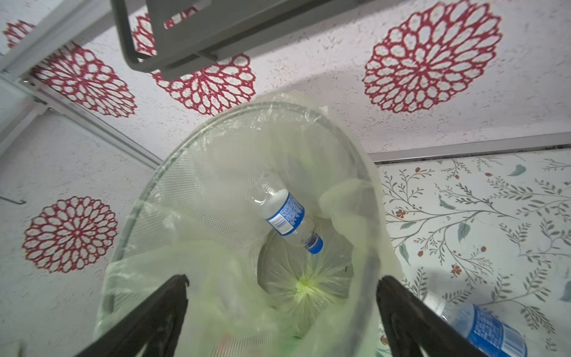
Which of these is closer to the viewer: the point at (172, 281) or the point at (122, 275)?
point at (172, 281)
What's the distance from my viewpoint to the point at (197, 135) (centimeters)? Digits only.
25.3
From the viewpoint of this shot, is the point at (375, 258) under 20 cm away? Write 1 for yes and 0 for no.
1
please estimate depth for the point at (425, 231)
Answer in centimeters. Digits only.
35.0
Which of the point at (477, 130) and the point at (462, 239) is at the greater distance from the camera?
point at (477, 130)
